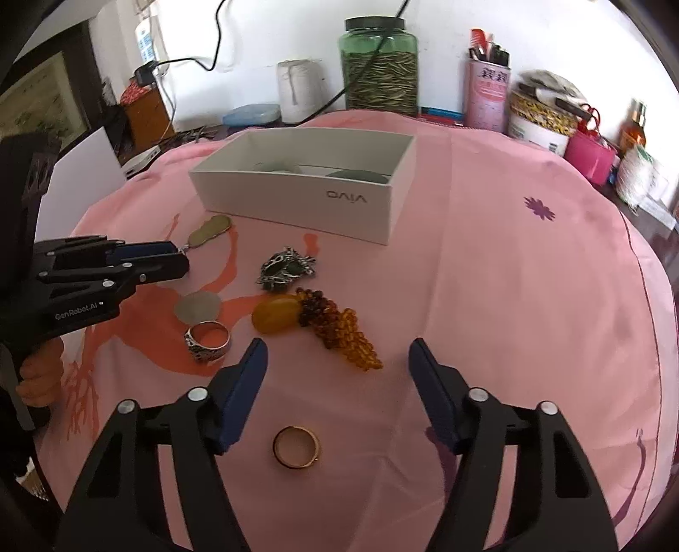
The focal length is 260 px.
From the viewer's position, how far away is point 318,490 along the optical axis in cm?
8.5

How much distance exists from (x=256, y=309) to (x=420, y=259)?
10.4cm

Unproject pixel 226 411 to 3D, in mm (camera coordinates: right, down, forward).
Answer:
(-34, 41, 67)

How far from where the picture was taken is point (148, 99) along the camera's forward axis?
1.203m

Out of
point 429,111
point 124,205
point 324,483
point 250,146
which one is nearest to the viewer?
point 324,483

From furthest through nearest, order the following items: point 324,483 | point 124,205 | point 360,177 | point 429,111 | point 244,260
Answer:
point 429,111 > point 124,205 > point 360,177 > point 244,260 > point 324,483

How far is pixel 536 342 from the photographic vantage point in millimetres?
113

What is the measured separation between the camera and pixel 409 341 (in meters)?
0.127

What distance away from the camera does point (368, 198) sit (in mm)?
149

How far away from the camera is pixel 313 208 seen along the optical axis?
0.174 m

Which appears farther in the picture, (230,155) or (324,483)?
(230,155)

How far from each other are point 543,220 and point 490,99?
20.4 cm

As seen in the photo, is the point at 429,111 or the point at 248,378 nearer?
the point at 248,378

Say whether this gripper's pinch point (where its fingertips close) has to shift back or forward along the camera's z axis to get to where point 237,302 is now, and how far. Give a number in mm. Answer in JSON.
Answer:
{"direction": "forward", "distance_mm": 27}

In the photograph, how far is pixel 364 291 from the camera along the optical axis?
0.494 ft

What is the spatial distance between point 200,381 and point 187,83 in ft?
2.209

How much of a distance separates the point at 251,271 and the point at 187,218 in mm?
122

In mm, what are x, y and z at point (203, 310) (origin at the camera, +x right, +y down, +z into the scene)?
(-87, 21, 153)

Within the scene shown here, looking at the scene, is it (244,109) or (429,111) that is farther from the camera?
(244,109)

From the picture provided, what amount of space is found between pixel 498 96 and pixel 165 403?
462 millimetres

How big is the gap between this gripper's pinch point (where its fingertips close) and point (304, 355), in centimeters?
1.8

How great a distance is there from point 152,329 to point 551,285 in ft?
0.917

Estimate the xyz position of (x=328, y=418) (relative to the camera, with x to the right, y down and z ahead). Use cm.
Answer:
(-0.4, 6.4, 10.7)

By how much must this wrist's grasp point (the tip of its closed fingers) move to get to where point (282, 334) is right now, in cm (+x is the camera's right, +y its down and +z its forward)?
(-3.1, -0.6, 0.9)

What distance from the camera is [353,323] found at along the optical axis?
123 millimetres

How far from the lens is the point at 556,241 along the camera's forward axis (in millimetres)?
156

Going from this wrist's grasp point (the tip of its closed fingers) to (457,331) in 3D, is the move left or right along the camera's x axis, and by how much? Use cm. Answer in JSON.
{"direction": "right", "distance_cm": 6.3}
